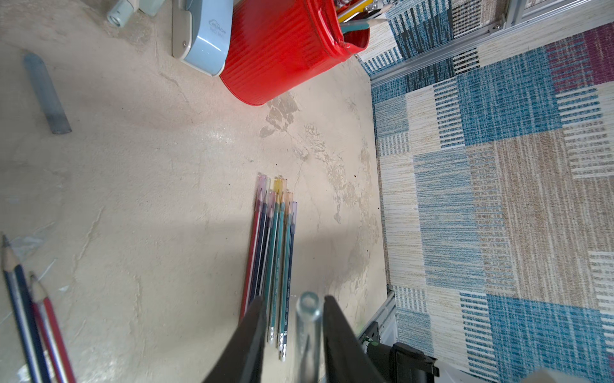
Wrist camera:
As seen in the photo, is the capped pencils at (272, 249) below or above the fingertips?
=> Above.
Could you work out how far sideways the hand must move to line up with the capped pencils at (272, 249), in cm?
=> Left 3.2cm.
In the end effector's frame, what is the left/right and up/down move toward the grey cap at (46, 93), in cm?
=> Left 16.2cm, up 7.6cm.
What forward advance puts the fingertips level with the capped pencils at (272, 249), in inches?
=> 6.1in.
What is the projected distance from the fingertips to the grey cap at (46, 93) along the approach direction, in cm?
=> 8.6cm.
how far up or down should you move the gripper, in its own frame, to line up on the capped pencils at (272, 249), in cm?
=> Down 10.9cm.
